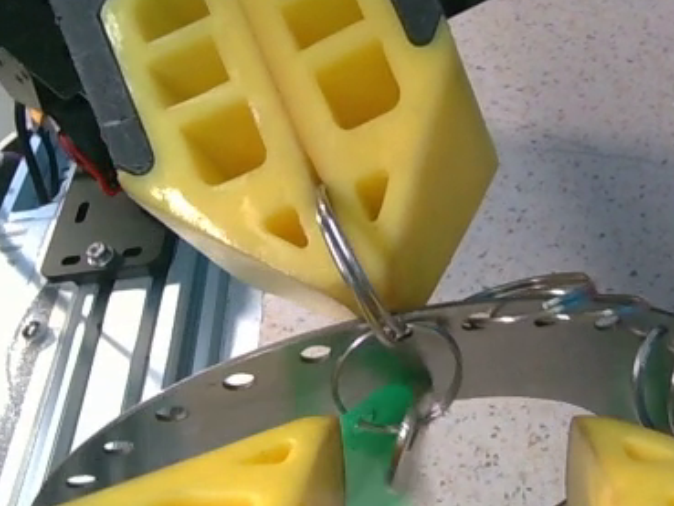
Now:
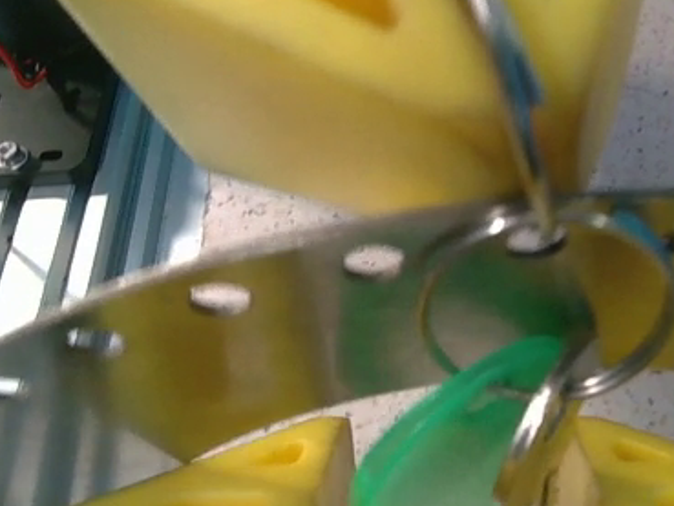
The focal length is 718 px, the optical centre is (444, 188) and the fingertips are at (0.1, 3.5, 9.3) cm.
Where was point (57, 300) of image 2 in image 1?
[141, 376]
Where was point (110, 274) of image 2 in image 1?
[184, 352]
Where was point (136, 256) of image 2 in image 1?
[205, 336]
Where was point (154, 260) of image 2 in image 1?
[220, 338]
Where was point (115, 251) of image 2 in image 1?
[188, 332]
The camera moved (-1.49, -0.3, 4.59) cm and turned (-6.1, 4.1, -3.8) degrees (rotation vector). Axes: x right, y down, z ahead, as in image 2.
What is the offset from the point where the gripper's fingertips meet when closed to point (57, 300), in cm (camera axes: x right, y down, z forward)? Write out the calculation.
Same point in image 1: (141, 376)
Lens distortion: small
Corrected for the turn = (141, 376) rotated by (6.1, -4.1, 3.8) degrees = (76, 279)
Shift in y = 279 - 300 = -21 px
Pixels from centre = 279 - 188 = 91 px
Depth = (focal length * move down - pixels from centre * move ahead) / shift = (718 * (-0.3) - 91 * 4.59) / (-21) = (-215.4 - 417.69) / (-21) = -633.09 / (-21) = 30.1 cm
Right of the camera ≈ -16.4 cm
Down from the camera ≈ 4.8 cm
Offset = (right, down, depth) - fingertips = (-16.4, 4.8, 30.1) - (0.1, 3.5, 9.3) = (-16.5, 1.3, 20.8) cm
Between the fingers? no
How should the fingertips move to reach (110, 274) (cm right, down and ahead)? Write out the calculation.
Same point in image 1: (184, 352)
Lens distortion: small, but the shift is too small to rely on once the turn is undone
Depth by eye ≈ 31.0 cm
Right of the camera ≈ -14.6 cm
Down from the camera ≈ 3.8 cm
Offset = (right, down, depth) - fingertips = (-14.6, 3.8, 31.0) - (0.1, 3.5, 9.3) = (-14.7, 0.3, 21.7) cm
Between the fingers? no
